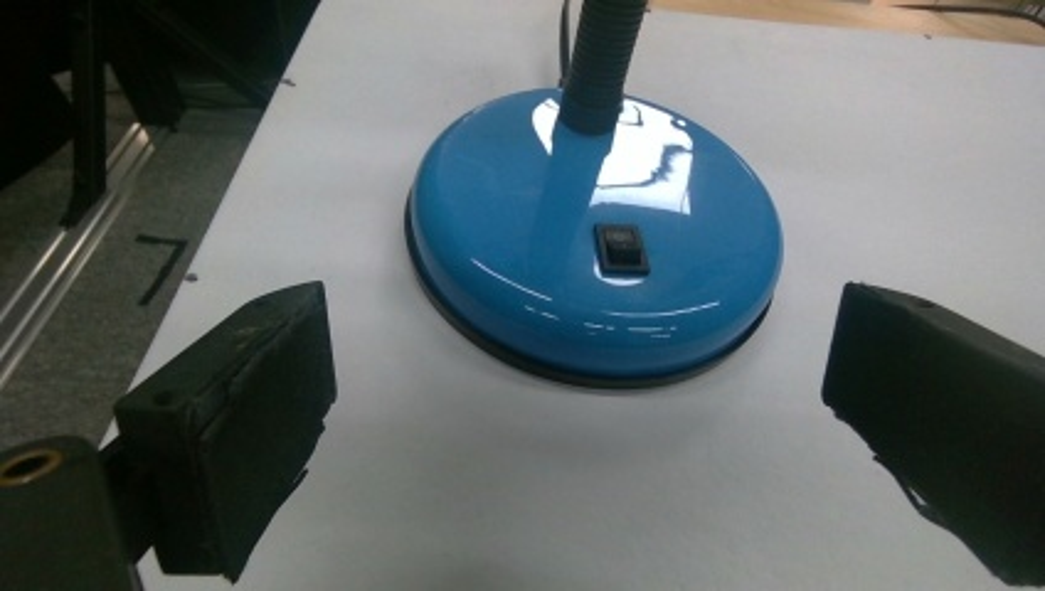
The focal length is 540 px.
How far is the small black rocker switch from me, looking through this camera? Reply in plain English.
The depth is 6.8 in.
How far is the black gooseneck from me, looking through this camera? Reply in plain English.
The depth is 7.6 in.
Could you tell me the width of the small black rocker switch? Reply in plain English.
Probably around 0.6 in.
